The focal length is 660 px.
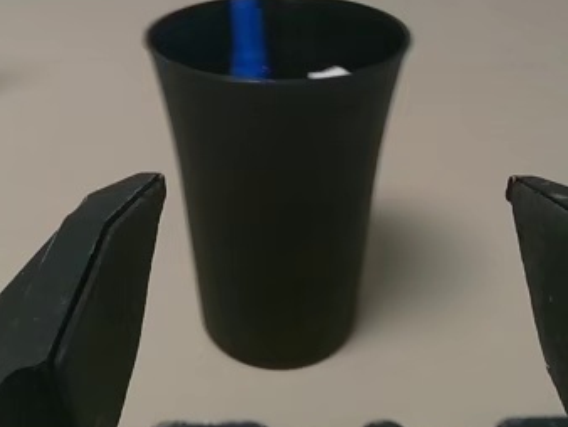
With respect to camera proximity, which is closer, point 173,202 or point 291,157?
point 291,157

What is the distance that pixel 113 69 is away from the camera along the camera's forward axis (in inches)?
18.70

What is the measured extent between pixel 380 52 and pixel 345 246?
0.211 feet

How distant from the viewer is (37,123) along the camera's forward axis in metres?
0.40

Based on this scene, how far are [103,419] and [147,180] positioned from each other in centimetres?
4.1

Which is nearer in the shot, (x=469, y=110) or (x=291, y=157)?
(x=291, y=157)

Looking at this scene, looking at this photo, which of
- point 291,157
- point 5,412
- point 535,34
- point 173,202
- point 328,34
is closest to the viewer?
point 5,412

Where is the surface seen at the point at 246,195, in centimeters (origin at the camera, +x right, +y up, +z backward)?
(-1.1, 0.6, -19.7)

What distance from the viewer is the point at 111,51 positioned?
506 mm

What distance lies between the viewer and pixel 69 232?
0.10 metres

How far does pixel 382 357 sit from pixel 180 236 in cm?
11.0

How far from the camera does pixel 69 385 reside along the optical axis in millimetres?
82

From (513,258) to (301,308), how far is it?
0.387 feet

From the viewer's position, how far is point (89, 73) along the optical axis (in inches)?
18.44

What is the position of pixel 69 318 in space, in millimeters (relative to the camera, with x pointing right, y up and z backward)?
(-27, -13, -85)

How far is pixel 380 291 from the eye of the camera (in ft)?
0.91

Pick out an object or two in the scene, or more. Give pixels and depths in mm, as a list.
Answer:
- black cup [279, 173]: 190 mm

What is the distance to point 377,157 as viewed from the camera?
214mm
